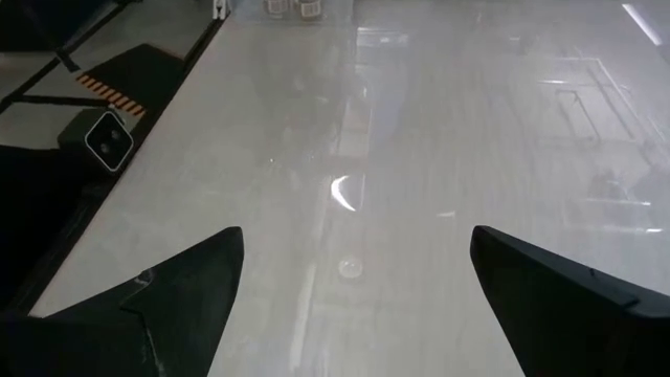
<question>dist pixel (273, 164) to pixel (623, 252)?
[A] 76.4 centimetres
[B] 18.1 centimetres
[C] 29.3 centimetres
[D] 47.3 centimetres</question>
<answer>C</answer>
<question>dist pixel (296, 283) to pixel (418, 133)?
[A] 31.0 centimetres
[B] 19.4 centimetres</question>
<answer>B</answer>
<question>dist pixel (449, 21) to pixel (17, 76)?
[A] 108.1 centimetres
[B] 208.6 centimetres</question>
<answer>B</answer>
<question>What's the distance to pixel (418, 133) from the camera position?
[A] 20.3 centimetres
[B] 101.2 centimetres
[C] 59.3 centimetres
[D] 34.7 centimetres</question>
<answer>D</answer>
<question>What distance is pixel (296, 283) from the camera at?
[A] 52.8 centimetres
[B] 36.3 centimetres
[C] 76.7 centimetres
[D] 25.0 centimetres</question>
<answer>D</answer>
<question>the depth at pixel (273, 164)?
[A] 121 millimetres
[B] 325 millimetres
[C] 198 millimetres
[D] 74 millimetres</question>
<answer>B</answer>
